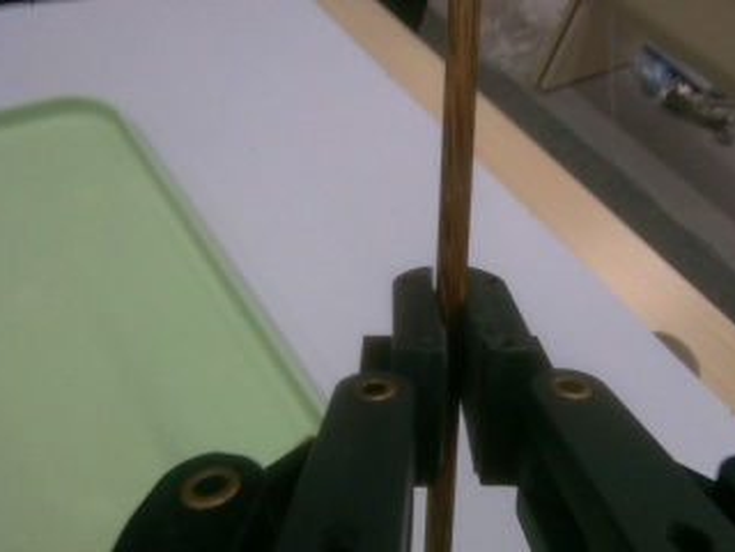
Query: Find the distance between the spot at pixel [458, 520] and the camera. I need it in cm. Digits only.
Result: 26.0
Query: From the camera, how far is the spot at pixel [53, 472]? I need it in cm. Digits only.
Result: 24.5
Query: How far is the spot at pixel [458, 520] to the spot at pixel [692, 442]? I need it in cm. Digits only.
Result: 17.0
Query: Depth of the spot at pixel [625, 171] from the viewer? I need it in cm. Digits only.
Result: 172.2
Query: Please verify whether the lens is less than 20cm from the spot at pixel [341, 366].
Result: No
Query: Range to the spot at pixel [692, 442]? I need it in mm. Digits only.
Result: 308
